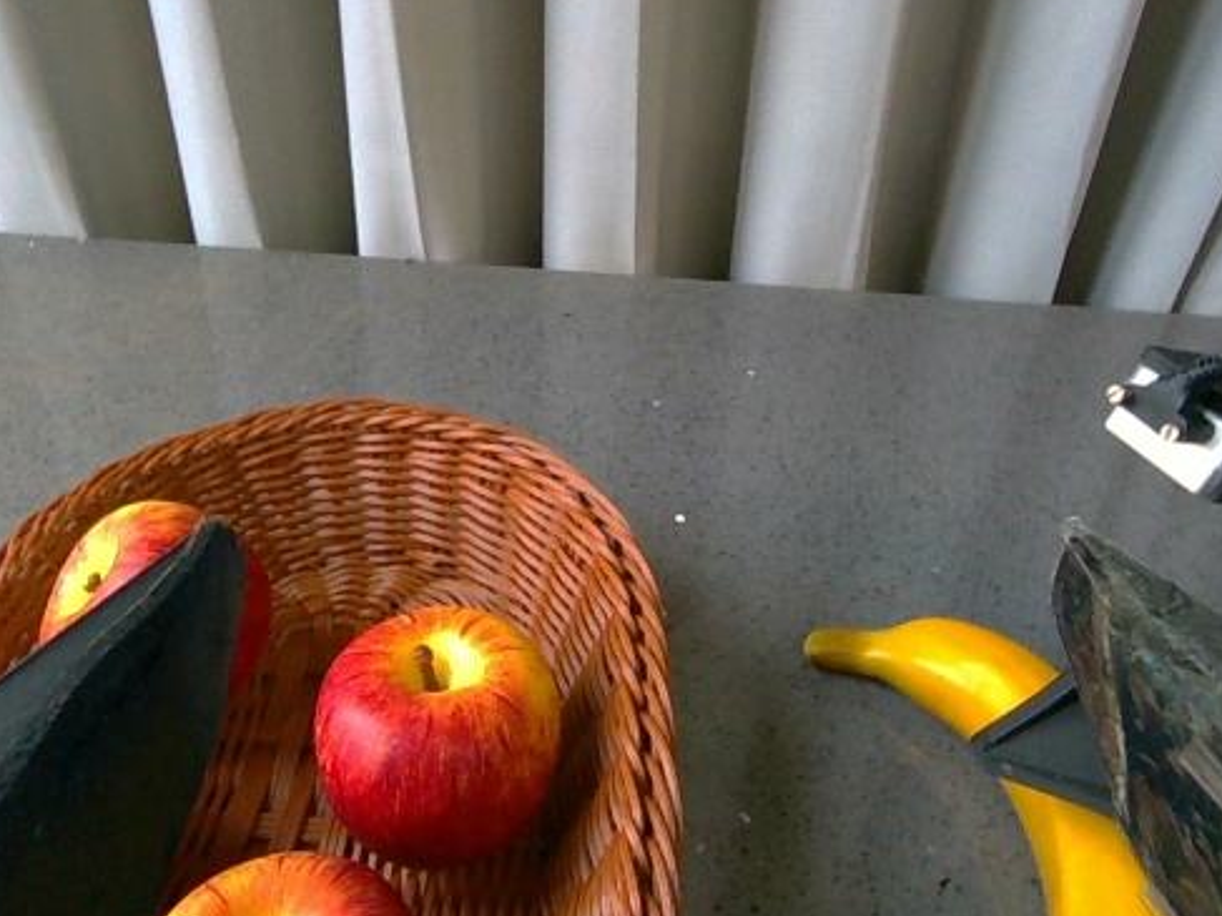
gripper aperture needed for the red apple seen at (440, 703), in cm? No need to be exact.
7cm

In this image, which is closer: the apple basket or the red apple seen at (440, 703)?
The red apple

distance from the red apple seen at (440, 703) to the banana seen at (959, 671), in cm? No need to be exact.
20cm

